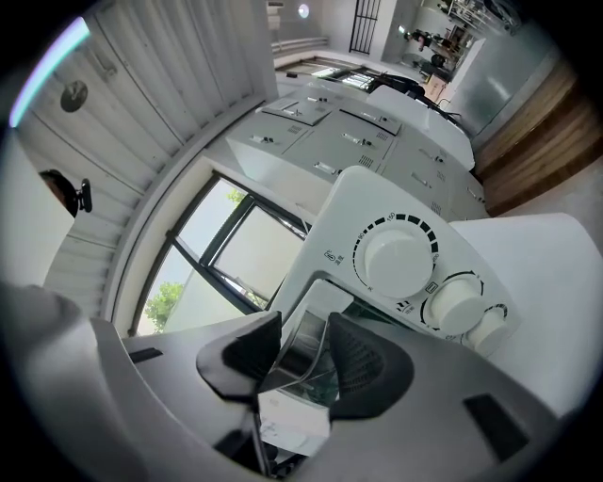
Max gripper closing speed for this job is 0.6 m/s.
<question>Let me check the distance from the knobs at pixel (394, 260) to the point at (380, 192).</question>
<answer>4.2 centimeters</answer>
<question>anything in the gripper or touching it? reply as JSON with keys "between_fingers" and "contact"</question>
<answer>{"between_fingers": "shiny curved strip", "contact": "unclear"}</answer>
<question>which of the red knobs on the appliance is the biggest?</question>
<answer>None are red, the knobs are white.</answer>
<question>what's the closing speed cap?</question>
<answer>0.6 m/s</answer>
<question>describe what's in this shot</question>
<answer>Fisheye view of a gripper with black fingertips in front of a white appliance with dials, with grey lockers, a window and a ribbed ceiling behind.</answer>
